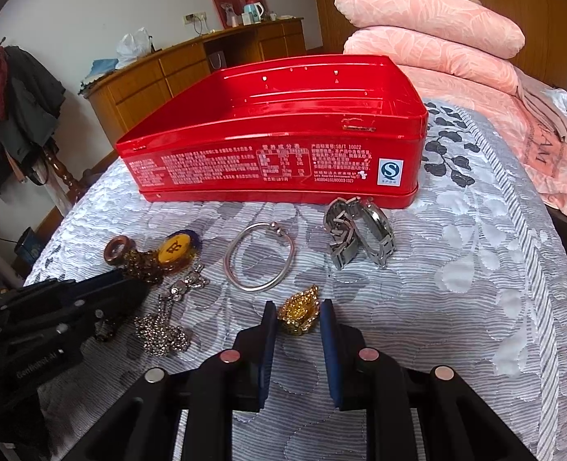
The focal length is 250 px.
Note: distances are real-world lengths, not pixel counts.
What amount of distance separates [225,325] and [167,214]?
0.415ft

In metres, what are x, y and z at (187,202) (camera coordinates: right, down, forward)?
(-0.085, -0.026, 0.211)

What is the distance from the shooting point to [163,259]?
15.8cm

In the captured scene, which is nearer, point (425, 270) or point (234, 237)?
point (425, 270)

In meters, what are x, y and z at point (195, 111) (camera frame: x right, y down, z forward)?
(-0.115, -0.155, 0.286)

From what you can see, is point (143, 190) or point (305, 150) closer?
point (305, 150)

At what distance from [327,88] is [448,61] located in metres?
0.62

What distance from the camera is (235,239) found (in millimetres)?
167

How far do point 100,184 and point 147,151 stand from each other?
20.2 centimetres

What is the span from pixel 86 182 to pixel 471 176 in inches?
72.17

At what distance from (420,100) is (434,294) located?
120mm

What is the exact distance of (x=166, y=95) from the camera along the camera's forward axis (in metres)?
1.36

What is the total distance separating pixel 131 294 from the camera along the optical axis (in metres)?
0.14

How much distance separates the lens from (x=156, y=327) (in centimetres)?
12.6

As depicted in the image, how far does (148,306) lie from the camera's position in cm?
14.5

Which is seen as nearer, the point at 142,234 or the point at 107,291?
the point at 107,291

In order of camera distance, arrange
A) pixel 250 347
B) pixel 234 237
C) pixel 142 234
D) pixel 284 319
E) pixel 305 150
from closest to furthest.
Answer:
1. pixel 250 347
2. pixel 284 319
3. pixel 305 150
4. pixel 234 237
5. pixel 142 234

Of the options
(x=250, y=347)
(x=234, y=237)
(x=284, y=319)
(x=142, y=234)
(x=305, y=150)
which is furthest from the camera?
(x=142, y=234)

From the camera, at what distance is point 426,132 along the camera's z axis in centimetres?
12.1

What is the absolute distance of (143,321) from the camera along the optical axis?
5.18 inches

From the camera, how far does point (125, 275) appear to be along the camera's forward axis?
0.491 ft

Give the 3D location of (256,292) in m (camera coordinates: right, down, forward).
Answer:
(-0.015, 0.035, 0.139)

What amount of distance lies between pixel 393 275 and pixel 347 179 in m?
0.07
